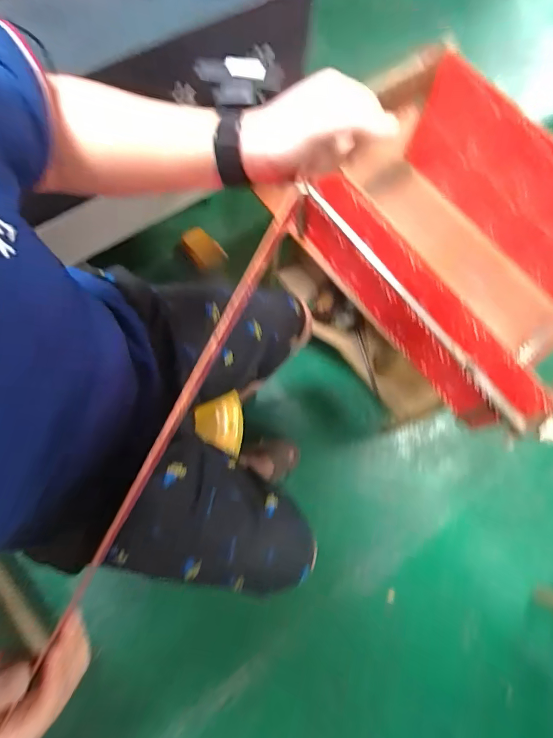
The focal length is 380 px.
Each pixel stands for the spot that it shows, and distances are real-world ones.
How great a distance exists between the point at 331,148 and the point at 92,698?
1.353m

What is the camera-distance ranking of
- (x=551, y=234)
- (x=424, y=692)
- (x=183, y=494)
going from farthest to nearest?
(x=424, y=692) > (x=551, y=234) > (x=183, y=494)

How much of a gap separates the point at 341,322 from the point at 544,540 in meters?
0.978

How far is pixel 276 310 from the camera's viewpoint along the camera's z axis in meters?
0.691

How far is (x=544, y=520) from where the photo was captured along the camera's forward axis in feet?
3.978

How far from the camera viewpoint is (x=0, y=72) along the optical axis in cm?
27.4

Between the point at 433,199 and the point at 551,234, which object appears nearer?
the point at 551,234

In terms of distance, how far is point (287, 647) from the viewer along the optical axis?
3.409 ft

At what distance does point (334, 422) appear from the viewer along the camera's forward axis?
3.856 feet

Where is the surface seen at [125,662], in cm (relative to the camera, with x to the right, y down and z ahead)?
(-41.3, 80.2, 103.1)

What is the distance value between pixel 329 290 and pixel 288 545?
2.114 ft

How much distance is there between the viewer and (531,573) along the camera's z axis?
116.9cm

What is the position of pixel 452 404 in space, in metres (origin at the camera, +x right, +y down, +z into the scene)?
(0.318, 0.064, 0.680)

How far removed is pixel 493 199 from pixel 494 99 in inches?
6.75

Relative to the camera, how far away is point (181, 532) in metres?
0.515

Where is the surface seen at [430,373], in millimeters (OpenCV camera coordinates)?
(280, 8, 687)

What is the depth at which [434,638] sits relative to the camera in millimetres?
1091

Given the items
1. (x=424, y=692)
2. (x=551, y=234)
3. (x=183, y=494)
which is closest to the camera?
(x=183, y=494)

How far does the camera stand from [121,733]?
941mm

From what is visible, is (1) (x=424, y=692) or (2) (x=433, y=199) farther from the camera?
(1) (x=424, y=692)

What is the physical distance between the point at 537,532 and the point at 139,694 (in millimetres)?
1259

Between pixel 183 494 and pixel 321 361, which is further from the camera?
pixel 321 361

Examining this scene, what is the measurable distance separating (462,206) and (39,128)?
0.795 meters
